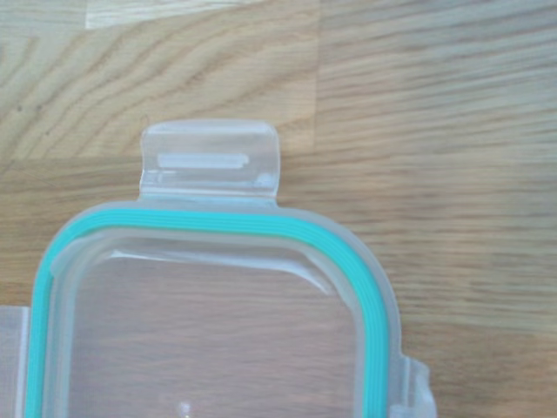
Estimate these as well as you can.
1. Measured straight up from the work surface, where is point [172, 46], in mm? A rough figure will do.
0
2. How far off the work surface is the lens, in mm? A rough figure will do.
153
